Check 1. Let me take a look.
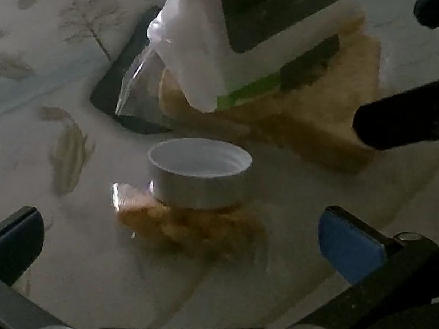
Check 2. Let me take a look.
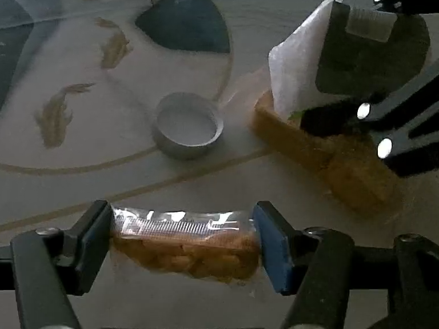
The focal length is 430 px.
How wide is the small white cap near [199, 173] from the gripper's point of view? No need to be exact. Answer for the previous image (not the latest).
roughly 4 centimeters

